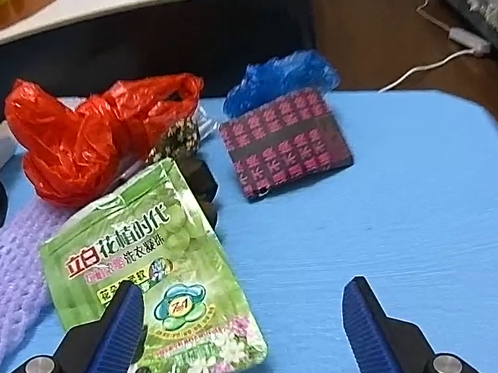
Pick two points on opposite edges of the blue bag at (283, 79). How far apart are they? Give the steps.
True size ≈ 7.8 cm
Opposite edges: (226, 95), (332, 66)
Apparent size = sqrt((332 - 226)^2 + (95 - 66)^2) = 110 px
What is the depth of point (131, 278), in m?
0.201
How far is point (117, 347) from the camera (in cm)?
8.9
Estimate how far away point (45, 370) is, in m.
0.068
